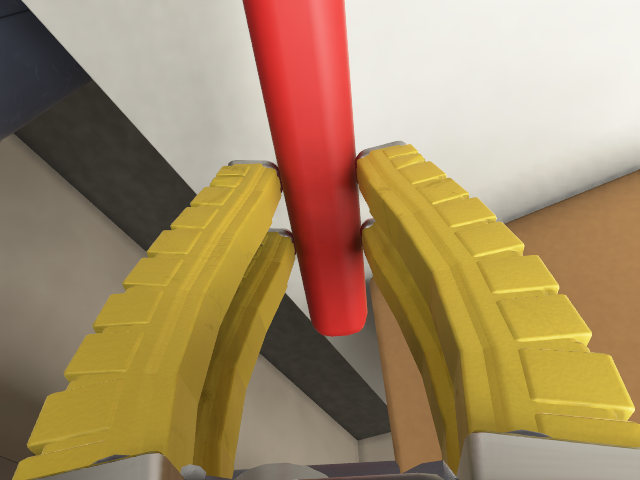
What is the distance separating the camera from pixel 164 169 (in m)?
1.12

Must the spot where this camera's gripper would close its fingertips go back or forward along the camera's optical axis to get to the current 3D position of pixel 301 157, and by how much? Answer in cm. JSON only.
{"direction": "back", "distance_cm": 2.1}

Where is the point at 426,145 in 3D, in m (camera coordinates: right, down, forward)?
(0.083, -0.074, 0.303)

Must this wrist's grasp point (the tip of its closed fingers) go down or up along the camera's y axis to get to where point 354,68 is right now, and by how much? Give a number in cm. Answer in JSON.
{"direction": "up", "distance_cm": 10.7}

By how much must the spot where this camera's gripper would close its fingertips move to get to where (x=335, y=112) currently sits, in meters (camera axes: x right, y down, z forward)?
(0.004, -0.028, -0.029)

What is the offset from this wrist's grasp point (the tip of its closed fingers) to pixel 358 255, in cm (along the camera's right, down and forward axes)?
(1.4, 1.7, 1.0)

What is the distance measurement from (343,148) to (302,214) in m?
0.03

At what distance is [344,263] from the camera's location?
0.508 feet

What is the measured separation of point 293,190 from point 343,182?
18 millimetres

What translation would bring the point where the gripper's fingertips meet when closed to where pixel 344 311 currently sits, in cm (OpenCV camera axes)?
(1.0, 4.3, 2.5)

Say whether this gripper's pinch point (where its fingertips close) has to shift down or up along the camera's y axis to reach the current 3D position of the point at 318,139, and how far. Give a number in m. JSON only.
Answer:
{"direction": "up", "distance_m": 0.021}

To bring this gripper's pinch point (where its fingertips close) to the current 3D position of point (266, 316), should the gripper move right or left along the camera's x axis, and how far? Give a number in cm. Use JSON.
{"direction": "left", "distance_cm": 1.9}

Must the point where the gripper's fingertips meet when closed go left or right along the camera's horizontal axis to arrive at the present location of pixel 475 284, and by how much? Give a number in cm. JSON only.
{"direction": "right", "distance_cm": 3.0}

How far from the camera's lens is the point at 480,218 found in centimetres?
9.4

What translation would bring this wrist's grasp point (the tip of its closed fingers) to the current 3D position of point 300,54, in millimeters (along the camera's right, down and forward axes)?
(-7, -40, -40)

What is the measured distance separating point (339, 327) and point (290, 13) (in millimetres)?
127

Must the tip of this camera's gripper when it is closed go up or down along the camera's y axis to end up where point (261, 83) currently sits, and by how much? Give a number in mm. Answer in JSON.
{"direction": "up", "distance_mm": 36}

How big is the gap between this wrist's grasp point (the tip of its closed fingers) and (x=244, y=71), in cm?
16.9

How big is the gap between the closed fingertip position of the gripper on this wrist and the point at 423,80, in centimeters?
17.6

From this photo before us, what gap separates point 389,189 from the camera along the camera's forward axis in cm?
11.3
